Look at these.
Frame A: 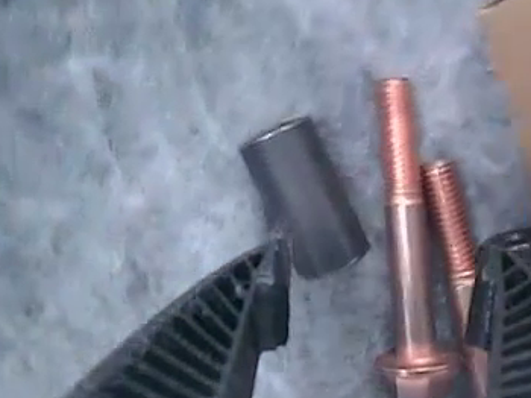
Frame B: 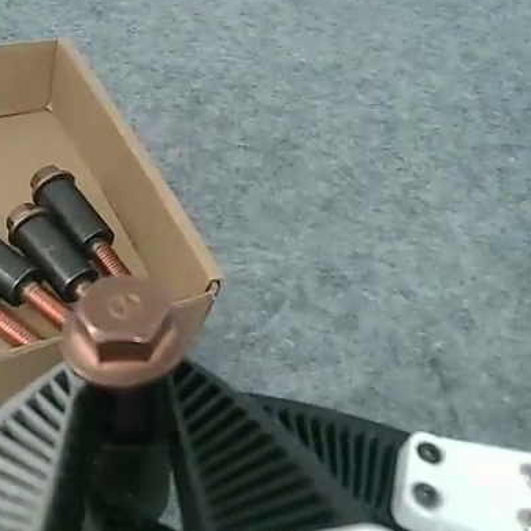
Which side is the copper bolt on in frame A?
right
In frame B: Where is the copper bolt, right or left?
left
